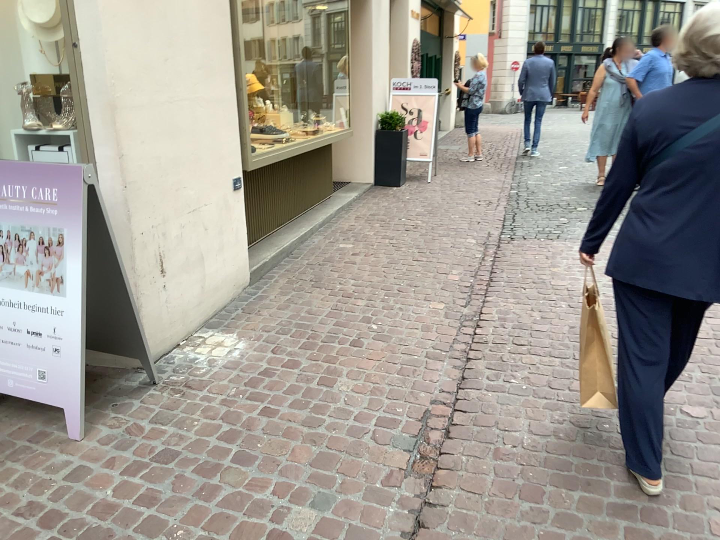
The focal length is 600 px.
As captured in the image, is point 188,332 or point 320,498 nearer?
point 320,498

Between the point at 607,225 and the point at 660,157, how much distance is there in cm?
30

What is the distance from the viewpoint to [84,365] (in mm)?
2848

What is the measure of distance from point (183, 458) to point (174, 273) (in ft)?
3.78

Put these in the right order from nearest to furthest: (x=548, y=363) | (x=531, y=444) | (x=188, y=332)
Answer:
(x=531, y=444) < (x=548, y=363) < (x=188, y=332)

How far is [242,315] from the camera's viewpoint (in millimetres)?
3676

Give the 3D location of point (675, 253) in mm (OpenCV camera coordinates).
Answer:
(996, -53, 1853)

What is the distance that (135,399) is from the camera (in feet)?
8.99

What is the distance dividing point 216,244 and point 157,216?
69 cm

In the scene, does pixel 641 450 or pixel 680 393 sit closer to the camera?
pixel 641 450

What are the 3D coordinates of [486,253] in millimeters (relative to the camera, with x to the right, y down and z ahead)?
(1083, -140, 4883)

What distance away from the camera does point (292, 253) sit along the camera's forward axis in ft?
16.0

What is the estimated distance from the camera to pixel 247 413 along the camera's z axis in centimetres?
265

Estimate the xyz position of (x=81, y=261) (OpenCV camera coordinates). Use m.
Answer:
(-1.08, -0.03, 2.36)

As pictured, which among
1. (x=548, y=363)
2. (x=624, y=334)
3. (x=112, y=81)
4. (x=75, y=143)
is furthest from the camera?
(x=548, y=363)

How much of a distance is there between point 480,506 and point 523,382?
0.91 metres

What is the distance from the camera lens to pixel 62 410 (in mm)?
2516

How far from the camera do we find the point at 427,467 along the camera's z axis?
2301 millimetres

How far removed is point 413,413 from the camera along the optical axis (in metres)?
2.66

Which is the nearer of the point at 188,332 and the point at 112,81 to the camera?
the point at 112,81

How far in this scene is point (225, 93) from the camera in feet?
11.8

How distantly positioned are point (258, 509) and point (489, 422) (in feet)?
3.44

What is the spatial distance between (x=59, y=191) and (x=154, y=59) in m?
0.89
